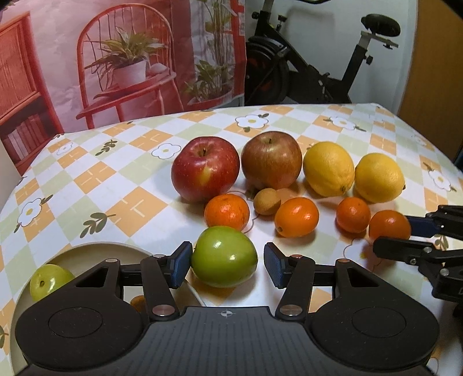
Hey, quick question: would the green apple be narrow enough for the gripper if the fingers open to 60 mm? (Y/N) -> Y
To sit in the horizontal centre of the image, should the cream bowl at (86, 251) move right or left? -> Right
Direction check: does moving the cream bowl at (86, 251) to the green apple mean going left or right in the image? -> Right
